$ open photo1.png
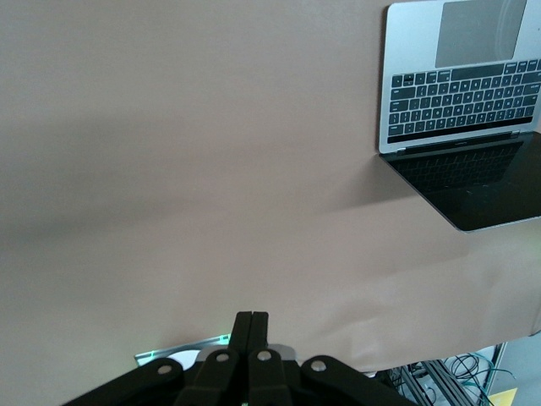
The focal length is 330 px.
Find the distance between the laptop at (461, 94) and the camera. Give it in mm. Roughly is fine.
Roughly 515 millimeters.

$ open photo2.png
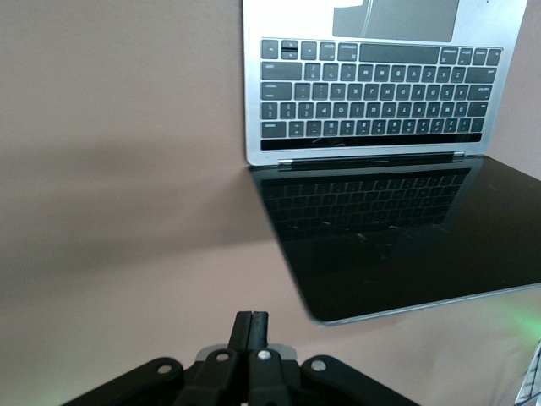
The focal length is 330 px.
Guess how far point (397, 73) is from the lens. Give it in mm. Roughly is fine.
Roughly 339 millimeters.

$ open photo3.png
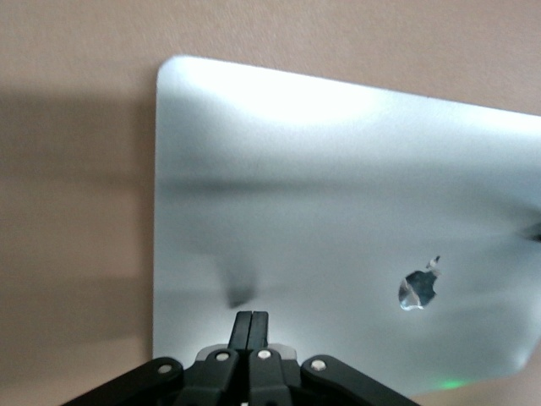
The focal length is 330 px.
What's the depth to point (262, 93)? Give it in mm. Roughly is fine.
Roughly 144 millimeters.

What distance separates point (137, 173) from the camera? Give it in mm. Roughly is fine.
Roughly 145 millimeters.

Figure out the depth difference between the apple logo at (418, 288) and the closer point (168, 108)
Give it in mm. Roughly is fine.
Roughly 80 millimeters.

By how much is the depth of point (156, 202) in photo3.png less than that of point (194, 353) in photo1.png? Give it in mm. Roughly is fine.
484 millimeters.

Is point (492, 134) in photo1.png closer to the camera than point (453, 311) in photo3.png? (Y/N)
N.

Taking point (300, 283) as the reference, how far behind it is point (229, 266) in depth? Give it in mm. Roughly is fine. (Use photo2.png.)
Roughly 192 millimeters.

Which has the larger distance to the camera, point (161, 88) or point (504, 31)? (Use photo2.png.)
Point (504, 31).

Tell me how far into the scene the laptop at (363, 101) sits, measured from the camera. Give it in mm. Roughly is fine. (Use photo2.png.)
Roughly 341 millimeters.

